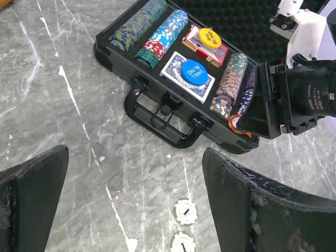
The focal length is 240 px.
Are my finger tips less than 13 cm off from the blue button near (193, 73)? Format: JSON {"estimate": false}
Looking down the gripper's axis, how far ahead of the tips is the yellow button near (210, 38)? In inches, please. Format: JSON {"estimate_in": 13.3}
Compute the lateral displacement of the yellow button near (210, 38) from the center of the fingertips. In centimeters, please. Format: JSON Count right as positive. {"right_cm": 13.3}
